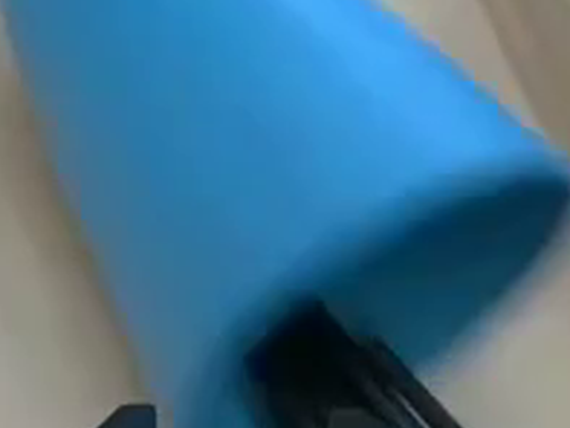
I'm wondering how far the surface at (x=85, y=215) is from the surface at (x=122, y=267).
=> 0.7 inches
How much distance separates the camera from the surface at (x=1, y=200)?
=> 8.6 inches
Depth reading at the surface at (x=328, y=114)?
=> 5.8 inches
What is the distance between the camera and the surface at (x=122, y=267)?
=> 6.3 inches
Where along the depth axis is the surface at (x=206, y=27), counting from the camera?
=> 6.4 inches
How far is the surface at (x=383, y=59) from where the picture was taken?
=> 6.3 inches
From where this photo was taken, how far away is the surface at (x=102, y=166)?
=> 6.6 inches
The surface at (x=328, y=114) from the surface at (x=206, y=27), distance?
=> 1.2 inches
